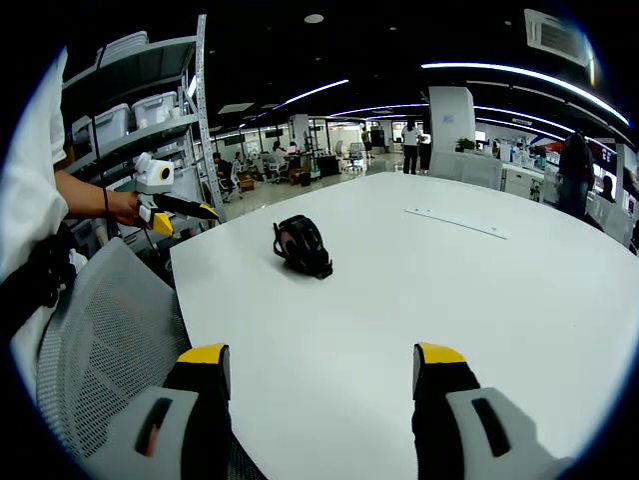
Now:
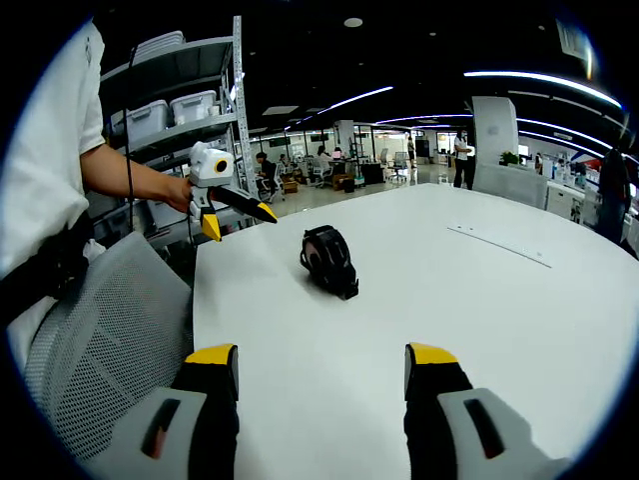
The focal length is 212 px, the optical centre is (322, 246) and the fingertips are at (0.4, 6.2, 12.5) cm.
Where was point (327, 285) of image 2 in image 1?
[304, 268]
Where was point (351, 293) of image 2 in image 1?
[326, 272]
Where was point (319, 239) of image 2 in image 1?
[294, 227]
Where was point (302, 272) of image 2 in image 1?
[277, 260]
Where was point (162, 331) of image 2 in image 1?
[154, 332]
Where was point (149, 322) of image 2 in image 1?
[139, 325]
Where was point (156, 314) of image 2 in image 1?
[145, 317]
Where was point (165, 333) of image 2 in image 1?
[157, 334]
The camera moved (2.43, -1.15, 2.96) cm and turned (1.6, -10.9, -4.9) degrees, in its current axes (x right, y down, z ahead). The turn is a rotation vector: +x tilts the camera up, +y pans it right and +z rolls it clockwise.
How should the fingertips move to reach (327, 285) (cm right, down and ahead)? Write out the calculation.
In image 1: (304, 268)
Lens distortion: small
With the camera's turn undone = (304, 268) rotated by (-1.6, 10.9, 4.9) degrees = (342, 274)
Parallax in x = 342 - 327 = 15 px
Pixels from centre = 342 - 322 = 20 px
Depth = (focal length * move right - pixels from centre * move ahead) / parallax = (212 * 2.43 - 20 * 2.96) / 15 = (515.16 - 59.2) / 15 = 455.96 / 15 = 30.4 cm
Right of the camera = (x - centre x) * depth / focal length = (327 - 322) * 30.4 / 212 = 0.7 cm
Down from the camera = (y - centre y) * depth / focal length = (285 - 246) * 30.4 / 212 = 5.6 cm
From the fingertips = (right, down, depth) - fingertips = (0.7, 5.6, 30.4) - (0.4, 6.2, 12.5) = (0.3, -0.6, 17.9) cm
Between the fingers? no
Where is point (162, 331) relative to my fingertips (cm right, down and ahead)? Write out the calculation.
In image 1: (154, 332)
Lens distortion: large, but it mostly cancels out here
With the camera's turn undone = (154, 332) rotated by (-1.6, 10.9, 4.9) degrees = (204, 317)
Parallax in x = 204 - 162 = 42 px
Pixels from centre = 204 - 322 = -118 px
Depth = (focal length * move right - pixels from centre * move ahead) / parallax = (212 * 2.43 - (-118) * 2.96) / 42 = (515.16 - (-349.28)) / 42 = 864.44 / 42 = 20.6 cm
Right of the camera: about -21.6 cm
Down from the camera: about 11.3 cm
From the fingertips = (right, down, depth) - fingertips = (-21.6, 11.3, 20.6) - (0.4, 6.2, 12.5) = (-22.0, 5.1, 8.1) cm
Between the fingers? no
